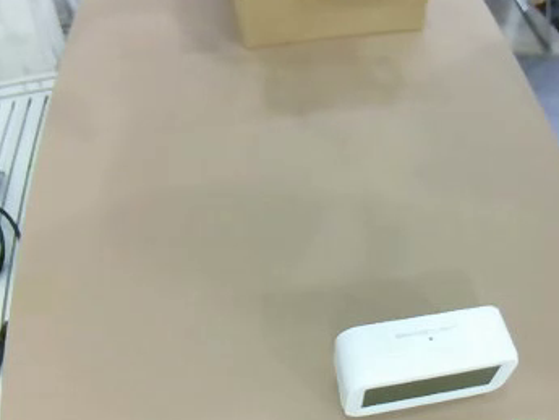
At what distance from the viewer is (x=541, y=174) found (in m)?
0.604

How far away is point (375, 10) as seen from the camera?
72.4 cm

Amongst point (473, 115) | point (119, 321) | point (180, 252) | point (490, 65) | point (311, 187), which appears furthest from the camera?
point (490, 65)

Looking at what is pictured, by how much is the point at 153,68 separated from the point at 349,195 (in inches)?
12.35

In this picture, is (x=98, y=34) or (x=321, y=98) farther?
(x=98, y=34)

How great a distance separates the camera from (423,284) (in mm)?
526

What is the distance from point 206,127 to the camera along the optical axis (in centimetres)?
65.7

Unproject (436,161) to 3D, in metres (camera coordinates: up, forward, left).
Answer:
(0.054, 0.617, -0.167)

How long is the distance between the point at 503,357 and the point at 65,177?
0.479 m

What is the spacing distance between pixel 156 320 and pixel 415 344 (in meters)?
0.232

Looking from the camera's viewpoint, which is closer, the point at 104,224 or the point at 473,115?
the point at 104,224

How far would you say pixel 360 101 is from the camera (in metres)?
0.675

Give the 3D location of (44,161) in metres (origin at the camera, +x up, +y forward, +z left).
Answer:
(0.060, 0.640, 0.269)

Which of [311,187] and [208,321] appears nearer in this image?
[208,321]

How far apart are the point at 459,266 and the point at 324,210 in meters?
0.142

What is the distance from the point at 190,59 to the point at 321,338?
41.1 centimetres

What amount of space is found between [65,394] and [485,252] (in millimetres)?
410

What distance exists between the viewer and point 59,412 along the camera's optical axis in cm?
46.2

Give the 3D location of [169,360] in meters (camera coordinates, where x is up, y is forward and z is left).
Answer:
(-0.127, 0.489, 0.096)

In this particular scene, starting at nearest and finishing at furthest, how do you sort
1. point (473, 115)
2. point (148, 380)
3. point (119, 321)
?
point (148, 380), point (119, 321), point (473, 115)

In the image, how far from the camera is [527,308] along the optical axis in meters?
0.506

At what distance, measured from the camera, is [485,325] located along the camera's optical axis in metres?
0.420

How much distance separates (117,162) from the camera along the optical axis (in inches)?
24.81
